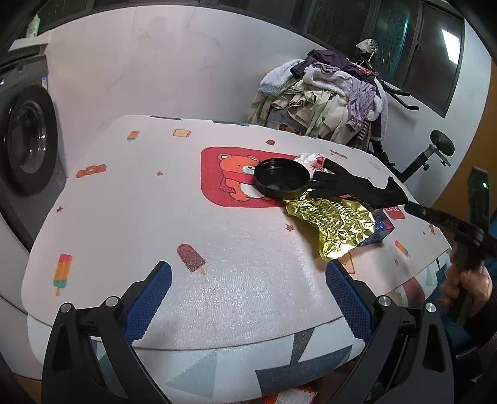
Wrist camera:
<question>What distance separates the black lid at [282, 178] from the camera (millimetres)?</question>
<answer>About 324 mm.</answer>
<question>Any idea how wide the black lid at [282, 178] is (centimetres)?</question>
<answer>About 9.2 cm.</answer>
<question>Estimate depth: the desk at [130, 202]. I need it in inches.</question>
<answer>About 9.0 in.</answer>
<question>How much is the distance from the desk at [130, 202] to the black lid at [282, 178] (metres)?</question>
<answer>About 0.244 m.</answer>
